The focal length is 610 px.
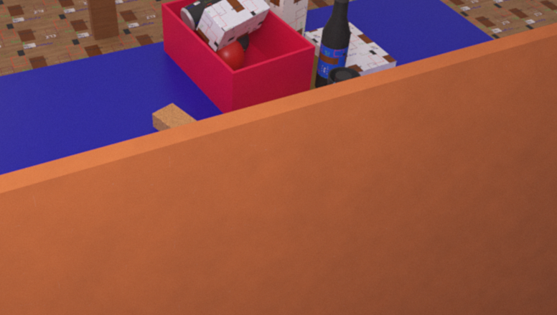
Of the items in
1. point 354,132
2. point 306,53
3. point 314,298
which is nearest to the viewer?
point 354,132

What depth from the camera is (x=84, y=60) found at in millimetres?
1368

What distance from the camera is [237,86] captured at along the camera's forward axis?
3.920 feet

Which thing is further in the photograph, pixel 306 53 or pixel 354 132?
pixel 306 53

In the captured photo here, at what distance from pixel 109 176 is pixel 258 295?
0.315 metres

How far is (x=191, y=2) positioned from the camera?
4.510ft

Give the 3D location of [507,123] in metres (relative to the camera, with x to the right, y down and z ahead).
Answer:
(0.292, -0.044, 0.781)

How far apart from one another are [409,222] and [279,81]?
0.527 meters

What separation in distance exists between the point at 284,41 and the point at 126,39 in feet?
4.912

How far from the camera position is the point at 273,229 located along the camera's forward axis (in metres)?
0.677

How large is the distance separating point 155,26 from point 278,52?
1.511 meters

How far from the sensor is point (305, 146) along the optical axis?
24.02 inches

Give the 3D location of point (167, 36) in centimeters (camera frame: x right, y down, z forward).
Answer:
(-25.0, -27.2, 137.4)

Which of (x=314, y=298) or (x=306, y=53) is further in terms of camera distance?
(x=306, y=53)

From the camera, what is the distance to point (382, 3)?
1664 mm

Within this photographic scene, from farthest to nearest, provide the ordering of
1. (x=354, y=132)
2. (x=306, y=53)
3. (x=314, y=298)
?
(x=306, y=53), (x=314, y=298), (x=354, y=132)

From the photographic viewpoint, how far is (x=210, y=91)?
1.282 m

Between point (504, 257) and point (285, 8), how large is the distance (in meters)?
0.691

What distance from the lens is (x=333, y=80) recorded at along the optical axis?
1.233 meters

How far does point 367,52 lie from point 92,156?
102.0 cm

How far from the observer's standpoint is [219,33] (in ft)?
4.085

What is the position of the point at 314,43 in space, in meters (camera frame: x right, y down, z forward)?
(0.086, -0.270, 1.444)
